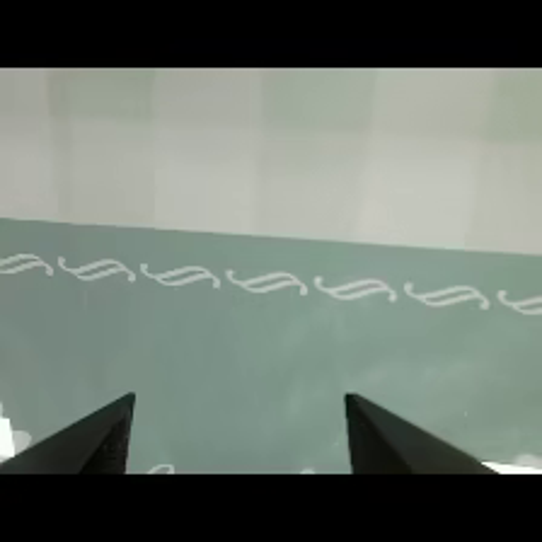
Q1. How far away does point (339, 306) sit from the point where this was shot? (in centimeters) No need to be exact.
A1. About 24 cm

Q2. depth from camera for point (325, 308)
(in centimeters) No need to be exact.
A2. About 24 cm

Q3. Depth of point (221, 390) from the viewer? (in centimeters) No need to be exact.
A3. About 26 cm

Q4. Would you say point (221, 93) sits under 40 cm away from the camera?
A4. Yes

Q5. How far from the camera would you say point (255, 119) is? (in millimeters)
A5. About 217 mm

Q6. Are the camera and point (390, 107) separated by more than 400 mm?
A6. No

